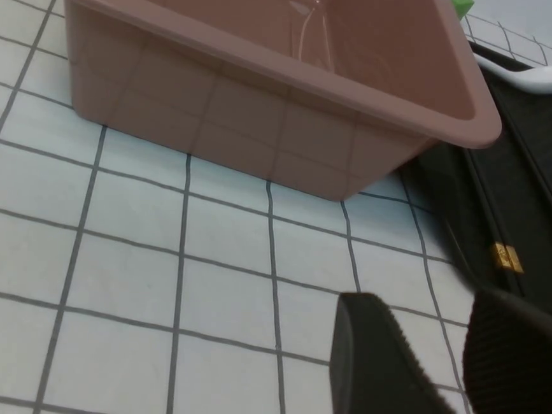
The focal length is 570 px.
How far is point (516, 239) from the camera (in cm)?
35.8
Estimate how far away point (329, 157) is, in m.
0.299
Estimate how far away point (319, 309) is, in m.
0.278
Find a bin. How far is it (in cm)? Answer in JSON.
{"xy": [277, 76], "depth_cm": 24.9}
